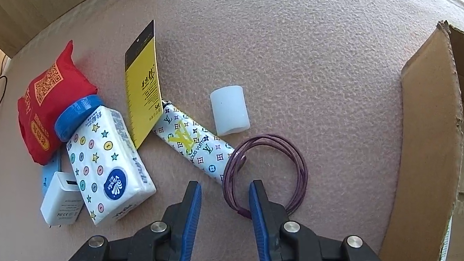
Next: the yellow card or the tissue pack, which is closer to the camera?

the tissue pack

Along the viewing direction, how far away is the white charger?

approx. 12.5 cm

What's your best estimate of how long the white silicone cap is?

approx. 3.0 cm

How far should the jaws open to grab the white silicone cap?

approx. 2.1 cm

If I drew a straight line from the tissue pack seen at (109, 166) to the patterned lighter seen at (195, 149), how long would it be?

approx. 5.9 cm

